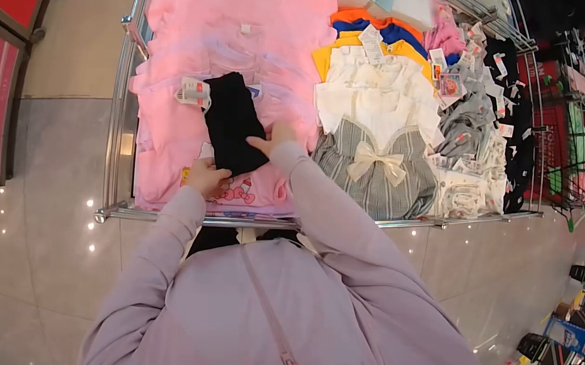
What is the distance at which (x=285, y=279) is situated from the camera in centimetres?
36.8

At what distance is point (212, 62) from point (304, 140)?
25.6 centimetres

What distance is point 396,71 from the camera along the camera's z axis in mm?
675

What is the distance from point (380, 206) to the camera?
0.699 meters

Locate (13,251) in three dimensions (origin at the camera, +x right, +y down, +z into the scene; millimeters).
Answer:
(-1508, 433, 972)

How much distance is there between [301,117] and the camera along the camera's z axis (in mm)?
584

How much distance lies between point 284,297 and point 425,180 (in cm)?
55.3

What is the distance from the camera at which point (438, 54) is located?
0.714m

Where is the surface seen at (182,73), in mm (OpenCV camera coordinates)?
(-222, -224, 524)

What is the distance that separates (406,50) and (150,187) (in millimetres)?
728

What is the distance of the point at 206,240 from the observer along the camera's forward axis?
1.215m

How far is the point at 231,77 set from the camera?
1.772 feet

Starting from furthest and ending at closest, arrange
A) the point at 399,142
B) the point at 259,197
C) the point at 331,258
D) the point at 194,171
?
1. the point at 399,142
2. the point at 259,197
3. the point at 194,171
4. the point at 331,258

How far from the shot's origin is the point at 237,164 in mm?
566

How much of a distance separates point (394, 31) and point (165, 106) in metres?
0.615

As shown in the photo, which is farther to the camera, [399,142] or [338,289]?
[399,142]

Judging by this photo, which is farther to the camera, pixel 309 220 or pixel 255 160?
pixel 255 160

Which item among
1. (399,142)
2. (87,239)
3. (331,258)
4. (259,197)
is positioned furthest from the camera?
(87,239)

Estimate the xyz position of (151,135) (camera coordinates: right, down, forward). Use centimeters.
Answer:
(-28.2, -9.4, 51.9)

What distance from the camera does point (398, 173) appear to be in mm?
692

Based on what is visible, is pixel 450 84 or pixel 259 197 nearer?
pixel 259 197

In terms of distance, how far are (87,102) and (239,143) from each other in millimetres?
1171

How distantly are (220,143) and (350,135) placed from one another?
0.300 m
